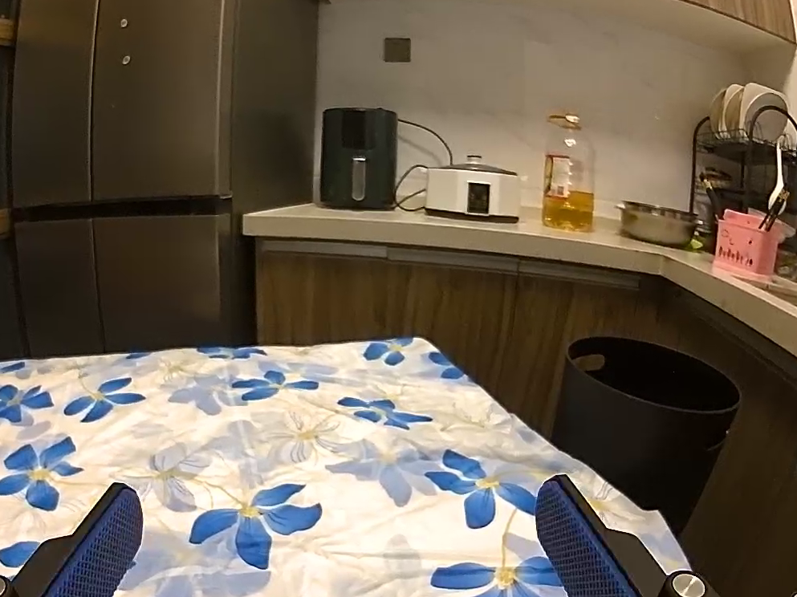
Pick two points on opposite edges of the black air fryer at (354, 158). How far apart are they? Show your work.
Actual size ≈ 21.8 cm
Edges: (321, 158), (397, 159)
Size in the image = sqrt((397 - 321)^2 + (159 - 158)^2) = 76 px
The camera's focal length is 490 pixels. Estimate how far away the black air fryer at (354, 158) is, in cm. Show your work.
Depth = focal length * actual size / size in the image = 490 * 21.8 / 76 = 140.6 cm
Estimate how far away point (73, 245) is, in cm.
111.0
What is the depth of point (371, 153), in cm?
130.3
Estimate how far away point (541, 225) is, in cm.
124.4
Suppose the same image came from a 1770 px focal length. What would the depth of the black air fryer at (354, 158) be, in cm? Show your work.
Depth = focal length * actual size / size in the image = 1770 * 21.8 / 76 = 507.7 cm
